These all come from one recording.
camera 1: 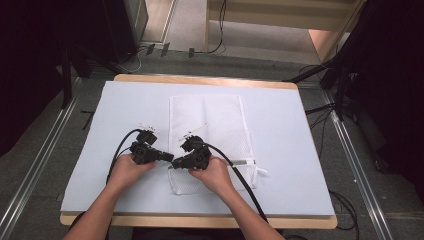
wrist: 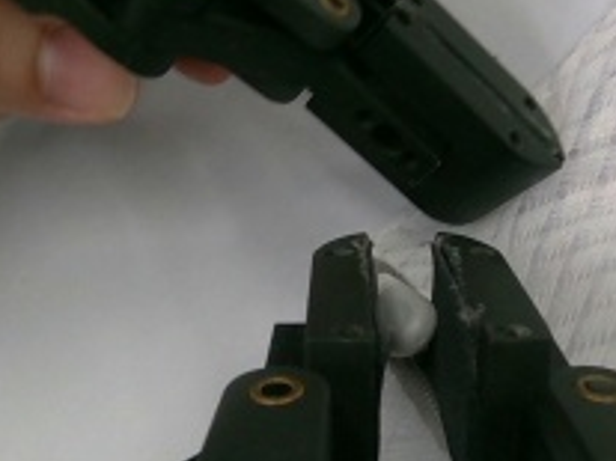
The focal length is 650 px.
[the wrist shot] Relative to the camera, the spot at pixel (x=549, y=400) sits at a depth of 67 mm.
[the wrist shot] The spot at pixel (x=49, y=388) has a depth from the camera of 172 mm.
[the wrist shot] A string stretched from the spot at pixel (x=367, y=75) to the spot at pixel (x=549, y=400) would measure 57 mm.
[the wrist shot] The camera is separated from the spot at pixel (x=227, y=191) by 162 mm.
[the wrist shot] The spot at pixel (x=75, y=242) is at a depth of 183 mm.
